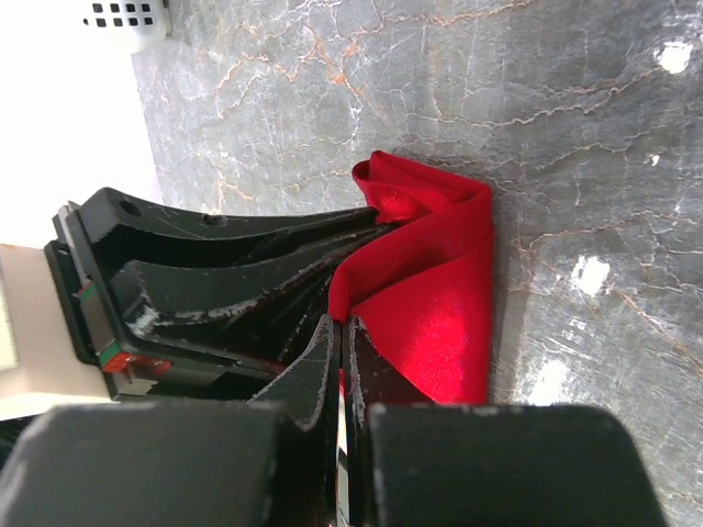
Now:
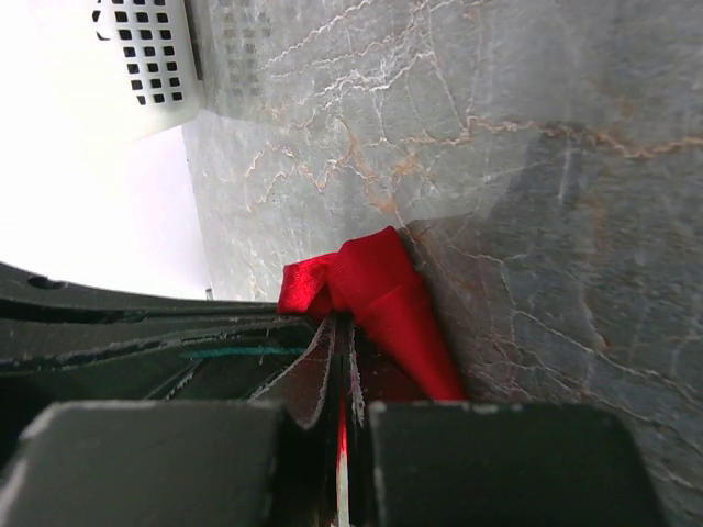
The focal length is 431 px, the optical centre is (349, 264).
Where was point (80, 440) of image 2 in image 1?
on the gripper
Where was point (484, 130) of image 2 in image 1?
[390, 21]
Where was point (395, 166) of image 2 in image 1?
[345, 51]
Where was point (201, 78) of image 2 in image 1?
[167, 6]
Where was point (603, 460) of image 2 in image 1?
on the gripper
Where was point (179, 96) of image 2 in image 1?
[150, 21]
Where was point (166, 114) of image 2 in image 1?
[139, 37]
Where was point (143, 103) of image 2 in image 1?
[120, 25]
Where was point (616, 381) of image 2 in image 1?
[446, 129]
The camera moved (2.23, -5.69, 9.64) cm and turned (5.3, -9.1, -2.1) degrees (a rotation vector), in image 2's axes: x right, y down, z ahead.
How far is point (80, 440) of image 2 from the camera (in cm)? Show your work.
Match in image 1: it moves with the camera, so can't triangulate
Depth ≈ 3.3 cm
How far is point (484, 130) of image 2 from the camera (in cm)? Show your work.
Match in image 1: (390, 21)
Lens distortion: small
Corrected for the turn = (390, 21) rotated by (-5.3, 9.1, 2.1) degrees = (465, 68)
Shift in y = 68 - 130 = -62 px
Pixels from centre = 68 - 264 = -196 px
Depth = (focal length · move down - pixels from centre · move ahead) / shift = (431 · (-5.69) - (-196) · 9.64) / (-62) = (-2452.39 - (-1889.44)) / (-62) = -562.95 / (-62) = 9.1 cm
